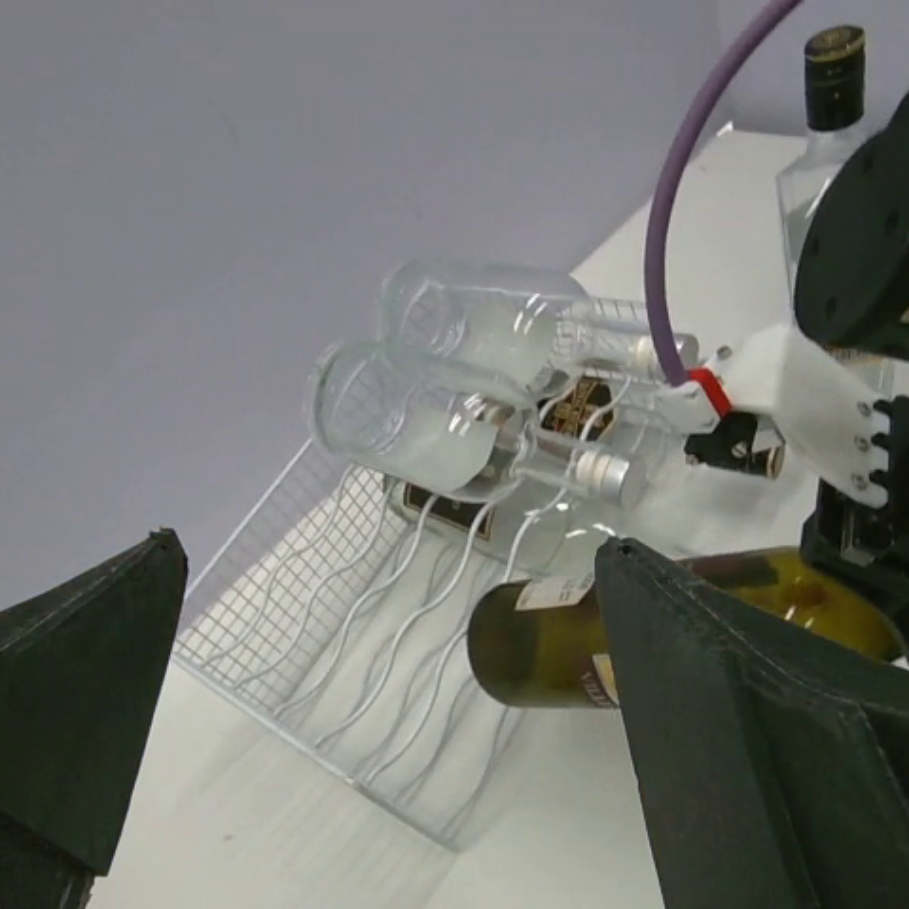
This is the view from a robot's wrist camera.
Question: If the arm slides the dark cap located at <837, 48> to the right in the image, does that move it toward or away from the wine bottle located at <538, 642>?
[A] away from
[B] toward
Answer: [A]

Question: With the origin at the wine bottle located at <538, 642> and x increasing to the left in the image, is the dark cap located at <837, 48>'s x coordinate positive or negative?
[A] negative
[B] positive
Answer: [A]

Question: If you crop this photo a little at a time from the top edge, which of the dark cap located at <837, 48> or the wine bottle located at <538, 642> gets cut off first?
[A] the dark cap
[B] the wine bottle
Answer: [A]

